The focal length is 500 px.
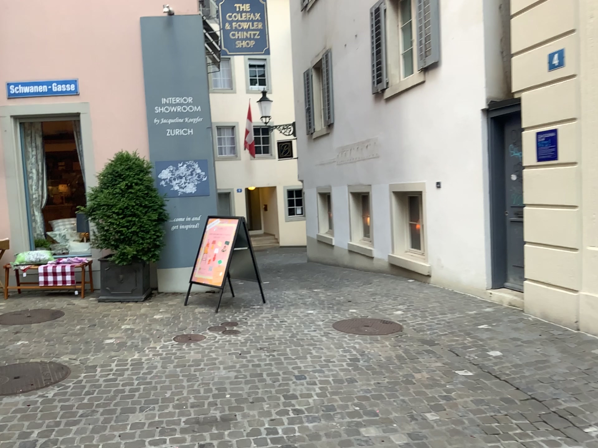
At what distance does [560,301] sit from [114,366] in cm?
393

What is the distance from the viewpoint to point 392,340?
14.5 feet

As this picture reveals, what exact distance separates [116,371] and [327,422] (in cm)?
170

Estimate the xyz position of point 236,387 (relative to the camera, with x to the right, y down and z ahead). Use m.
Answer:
(-0.39, 1.10, 3.35)

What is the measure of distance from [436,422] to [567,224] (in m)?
2.61

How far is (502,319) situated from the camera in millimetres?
4945

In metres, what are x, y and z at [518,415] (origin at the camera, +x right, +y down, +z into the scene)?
(1.33, 1.14, 2.96)

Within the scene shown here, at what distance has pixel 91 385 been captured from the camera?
339 centimetres

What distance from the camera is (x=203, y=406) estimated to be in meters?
3.06

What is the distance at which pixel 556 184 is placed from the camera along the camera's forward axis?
187 inches

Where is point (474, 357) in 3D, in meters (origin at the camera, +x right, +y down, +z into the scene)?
(1.42, 1.05, 3.93)

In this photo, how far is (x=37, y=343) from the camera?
4.41 metres

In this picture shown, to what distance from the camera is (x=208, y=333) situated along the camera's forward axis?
464 cm

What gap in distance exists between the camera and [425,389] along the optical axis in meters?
3.32

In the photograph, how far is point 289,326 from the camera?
4.89 metres
